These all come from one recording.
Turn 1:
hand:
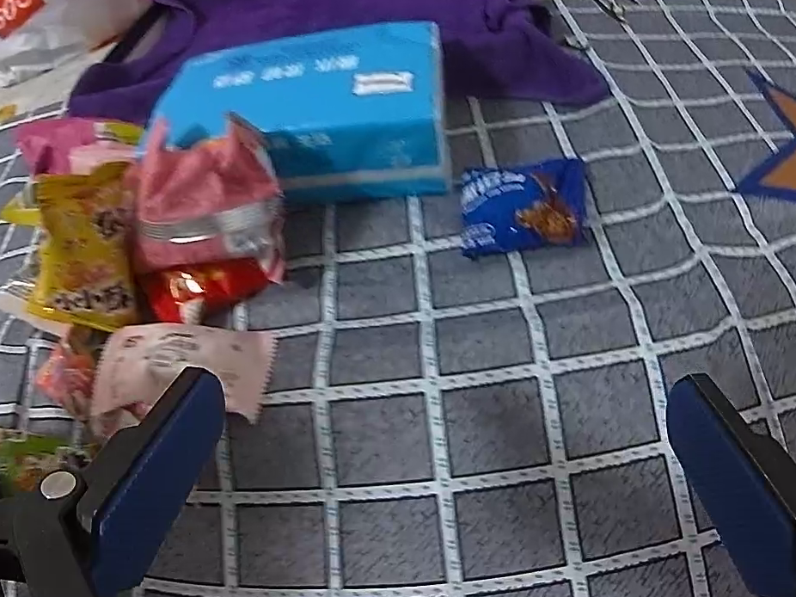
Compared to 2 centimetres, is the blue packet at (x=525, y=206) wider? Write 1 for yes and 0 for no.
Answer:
1
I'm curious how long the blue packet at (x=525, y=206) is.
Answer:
6.0 centimetres.
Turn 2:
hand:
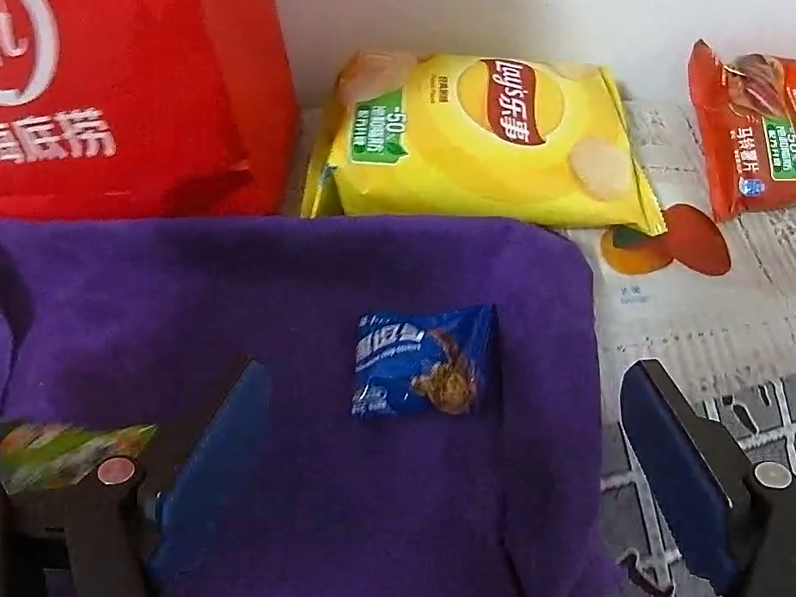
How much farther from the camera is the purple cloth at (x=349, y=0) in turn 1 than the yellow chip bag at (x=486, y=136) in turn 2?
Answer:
15.5 centimetres.
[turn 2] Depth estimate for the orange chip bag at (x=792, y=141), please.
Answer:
28.6 centimetres.
